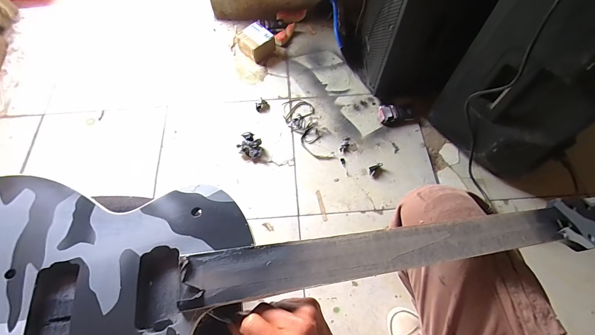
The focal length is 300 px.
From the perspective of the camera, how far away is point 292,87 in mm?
993

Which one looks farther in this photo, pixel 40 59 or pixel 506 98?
pixel 40 59

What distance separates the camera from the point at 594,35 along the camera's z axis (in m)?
0.472

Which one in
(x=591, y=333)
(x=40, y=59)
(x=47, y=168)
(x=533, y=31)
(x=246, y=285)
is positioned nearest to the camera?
(x=246, y=285)

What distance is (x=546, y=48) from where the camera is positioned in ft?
1.789

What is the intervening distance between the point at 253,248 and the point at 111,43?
113.9cm

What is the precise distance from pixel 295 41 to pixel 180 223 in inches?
35.86

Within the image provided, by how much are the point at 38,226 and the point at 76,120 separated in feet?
2.483

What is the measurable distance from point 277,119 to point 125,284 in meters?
0.688

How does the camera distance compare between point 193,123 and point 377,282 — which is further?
point 193,123

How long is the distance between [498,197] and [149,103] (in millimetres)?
1093

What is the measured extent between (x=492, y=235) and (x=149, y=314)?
1.337 feet

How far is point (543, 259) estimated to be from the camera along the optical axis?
73.4 cm

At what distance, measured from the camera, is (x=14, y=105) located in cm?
96.9

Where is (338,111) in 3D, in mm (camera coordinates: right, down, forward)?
(132, -180, 950)

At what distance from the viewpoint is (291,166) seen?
0.865m

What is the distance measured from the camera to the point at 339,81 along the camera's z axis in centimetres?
100.2

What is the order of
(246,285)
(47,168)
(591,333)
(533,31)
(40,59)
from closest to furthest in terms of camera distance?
(246,285), (533,31), (591,333), (47,168), (40,59)

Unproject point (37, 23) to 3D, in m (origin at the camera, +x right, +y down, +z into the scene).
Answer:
(-0.997, -0.552, 1.140)

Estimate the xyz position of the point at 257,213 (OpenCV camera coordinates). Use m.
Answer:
(-0.107, 0.125, 0.803)

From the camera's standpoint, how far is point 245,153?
87.5cm

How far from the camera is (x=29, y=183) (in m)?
0.367

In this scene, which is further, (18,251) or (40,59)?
(40,59)
